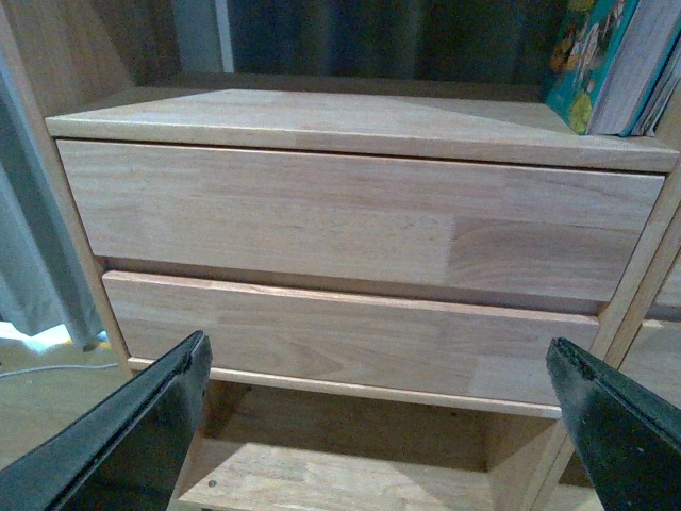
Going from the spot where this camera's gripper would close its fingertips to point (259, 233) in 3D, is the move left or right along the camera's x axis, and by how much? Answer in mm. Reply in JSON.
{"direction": "left", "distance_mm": 89}

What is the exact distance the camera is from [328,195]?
392 millimetres

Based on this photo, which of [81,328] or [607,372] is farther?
[81,328]

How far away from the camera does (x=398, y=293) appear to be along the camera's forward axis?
0.451 metres

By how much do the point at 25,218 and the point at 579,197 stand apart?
103.7 centimetres

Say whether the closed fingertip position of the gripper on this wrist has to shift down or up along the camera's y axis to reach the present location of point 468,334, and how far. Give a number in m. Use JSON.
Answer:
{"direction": "down", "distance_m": 0.058}

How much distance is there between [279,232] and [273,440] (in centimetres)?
57.1

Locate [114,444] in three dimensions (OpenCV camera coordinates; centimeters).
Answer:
(-3.5, 2.9, 6.6)

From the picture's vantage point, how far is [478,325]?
17.67 inches

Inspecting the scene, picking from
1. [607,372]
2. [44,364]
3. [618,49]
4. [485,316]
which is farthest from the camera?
[44,364]

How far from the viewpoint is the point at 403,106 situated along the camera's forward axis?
458mm

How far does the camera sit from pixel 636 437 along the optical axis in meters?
0.075

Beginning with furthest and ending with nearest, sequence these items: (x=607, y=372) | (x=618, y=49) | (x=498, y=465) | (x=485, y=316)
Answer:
(x=498, y=465) → (x=485, y=316) → (x=618, y=49) → (x=607, y=372)

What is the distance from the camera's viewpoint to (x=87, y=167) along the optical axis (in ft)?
1.347

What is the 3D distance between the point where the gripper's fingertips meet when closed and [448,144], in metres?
0.293

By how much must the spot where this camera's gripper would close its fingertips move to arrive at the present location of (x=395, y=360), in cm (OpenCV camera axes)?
(5.5, 9.4, 39.0)

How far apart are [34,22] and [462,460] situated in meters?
0.892

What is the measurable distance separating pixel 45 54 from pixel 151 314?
0.936 feet

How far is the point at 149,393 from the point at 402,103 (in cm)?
45.8

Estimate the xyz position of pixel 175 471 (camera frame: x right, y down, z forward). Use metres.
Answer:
(-0.034, 0.043, 0.086)

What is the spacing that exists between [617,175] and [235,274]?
0.375 meters

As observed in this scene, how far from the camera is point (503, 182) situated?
365 millimetres

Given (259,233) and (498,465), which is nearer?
(259,233)

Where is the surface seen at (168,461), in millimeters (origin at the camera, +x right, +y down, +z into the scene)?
(-34, 39, 83)

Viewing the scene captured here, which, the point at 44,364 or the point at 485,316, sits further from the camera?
the point at 44,364

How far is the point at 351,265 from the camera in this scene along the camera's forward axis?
0.431 meters

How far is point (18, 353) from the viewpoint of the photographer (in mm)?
1120
